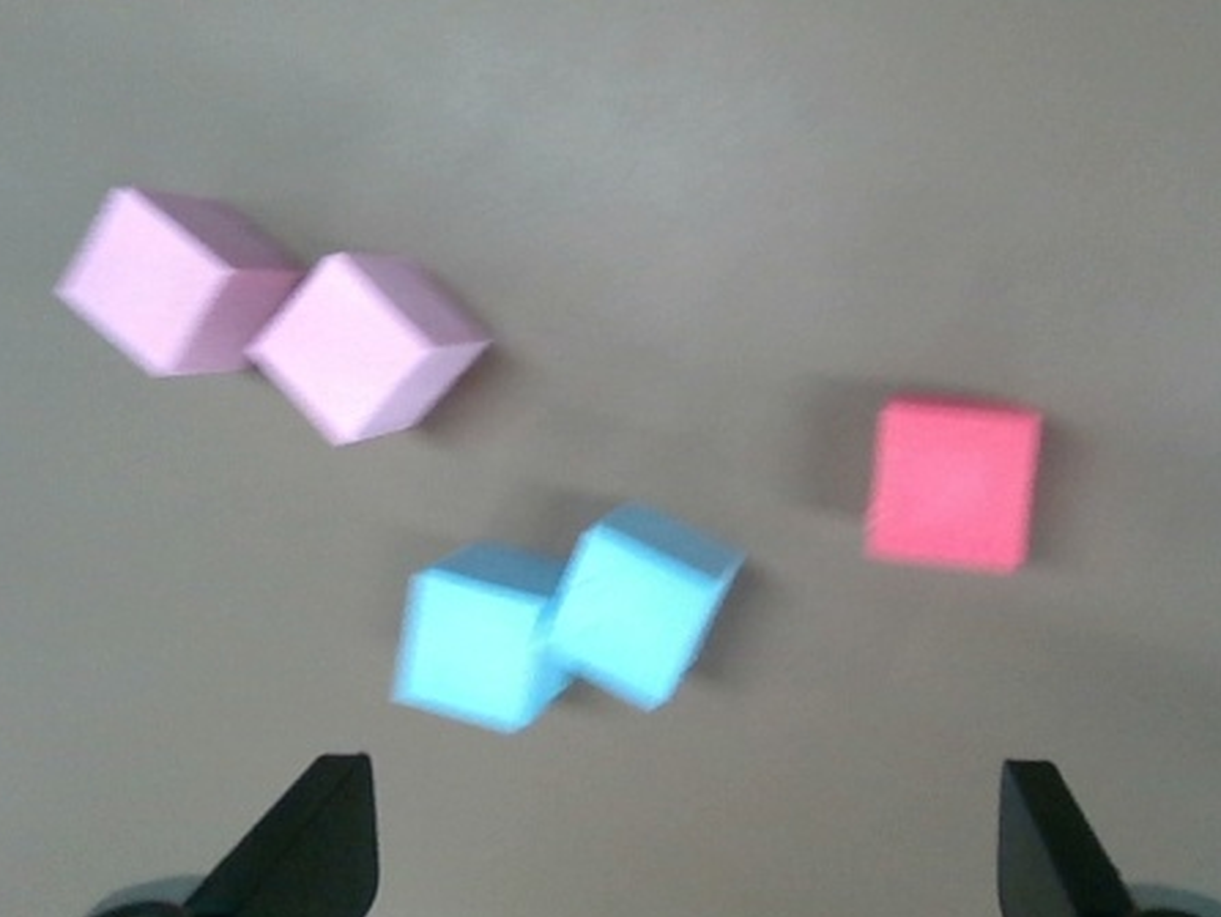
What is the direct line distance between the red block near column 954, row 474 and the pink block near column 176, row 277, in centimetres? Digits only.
34.9
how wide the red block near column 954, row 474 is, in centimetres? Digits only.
6.2
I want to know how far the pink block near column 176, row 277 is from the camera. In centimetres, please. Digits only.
46.8
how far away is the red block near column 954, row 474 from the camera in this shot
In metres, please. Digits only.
0.422
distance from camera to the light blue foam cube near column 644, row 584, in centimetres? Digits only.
45.1
